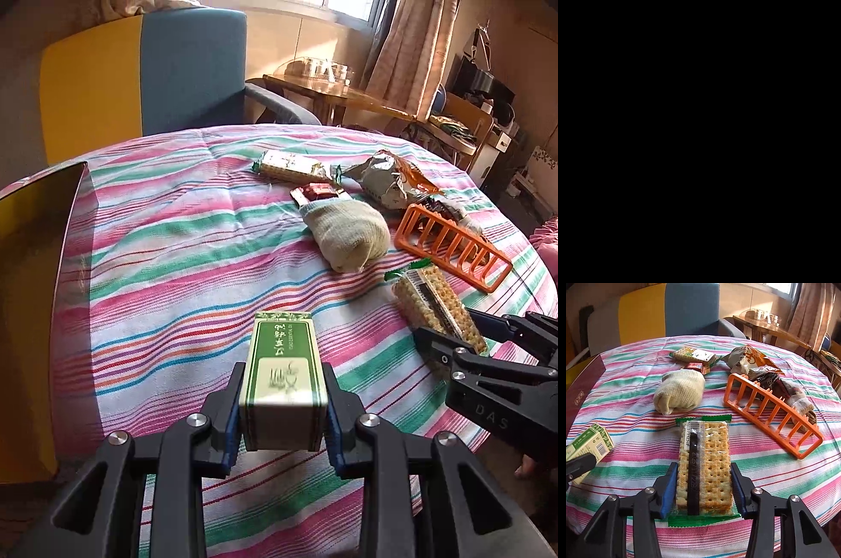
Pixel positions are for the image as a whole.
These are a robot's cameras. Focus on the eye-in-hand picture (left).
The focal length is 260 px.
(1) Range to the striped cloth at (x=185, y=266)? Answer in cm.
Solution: 19.4 centimeters.
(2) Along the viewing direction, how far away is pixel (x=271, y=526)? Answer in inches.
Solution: It's about 3.5 inches away.
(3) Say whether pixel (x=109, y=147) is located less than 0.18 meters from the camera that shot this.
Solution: Nope
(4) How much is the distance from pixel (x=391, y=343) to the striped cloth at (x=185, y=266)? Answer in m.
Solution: roughly 0.163 meters
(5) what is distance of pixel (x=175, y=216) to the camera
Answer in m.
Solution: Roughly 0.227 meters.
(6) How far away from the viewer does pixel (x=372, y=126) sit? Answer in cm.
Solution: Around 106.5 centimeters.
